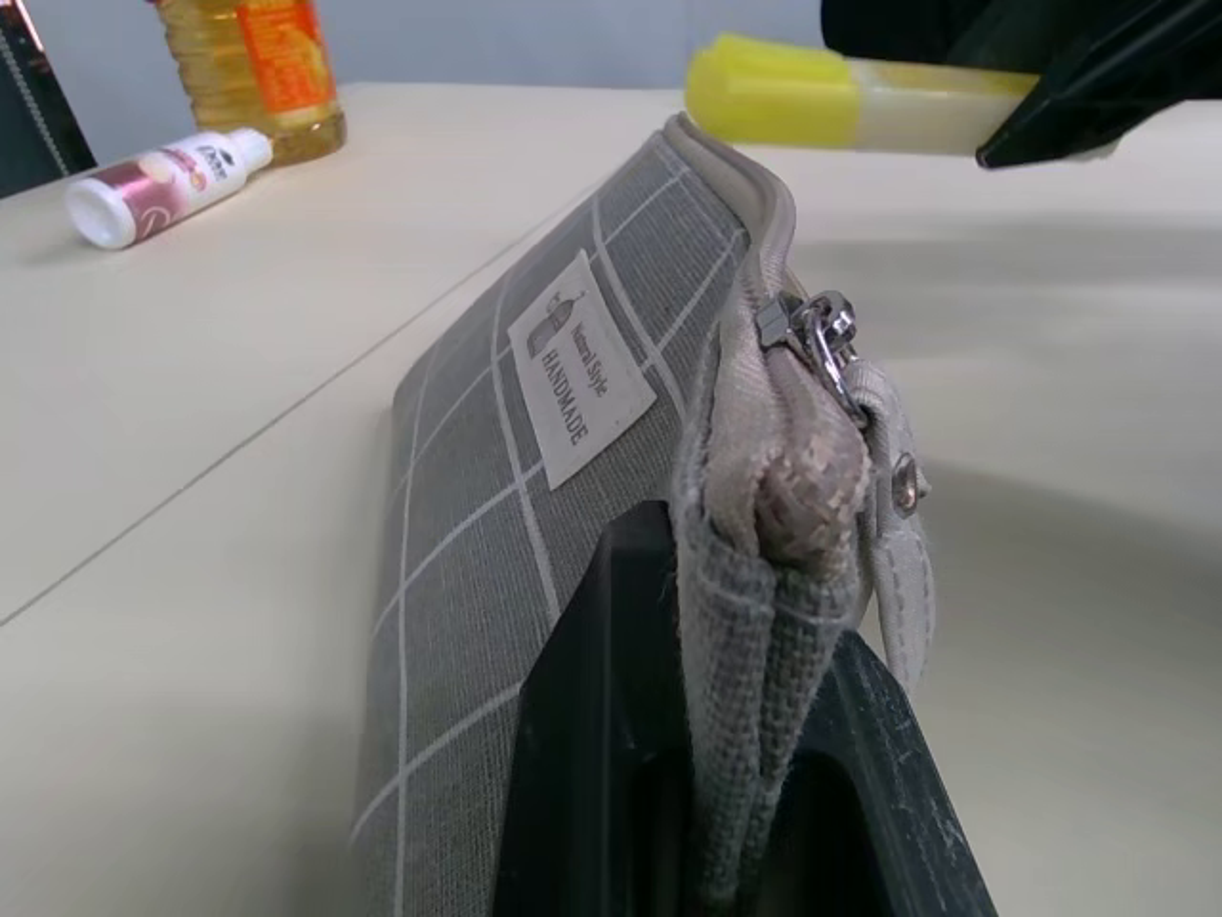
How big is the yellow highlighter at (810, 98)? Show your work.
Real span: about 7.5 cm
Endpoints: (689, 82), (999, 124)
Apparent span = sqrt((999 - 689)^2 + (124 - 82)^2) = 313 px
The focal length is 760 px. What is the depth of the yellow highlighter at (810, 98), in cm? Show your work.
Distance = focal length * real span / apparent span = 760 * 7.5 / 313 = 18.2 cm
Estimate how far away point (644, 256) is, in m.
0.15
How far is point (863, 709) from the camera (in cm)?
6.2
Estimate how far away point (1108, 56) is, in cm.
15.8
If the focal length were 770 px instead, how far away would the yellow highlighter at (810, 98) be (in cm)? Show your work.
Distance = focal length * real span / apparent span = 770 * 7.5 / 313 = 18.5 cm
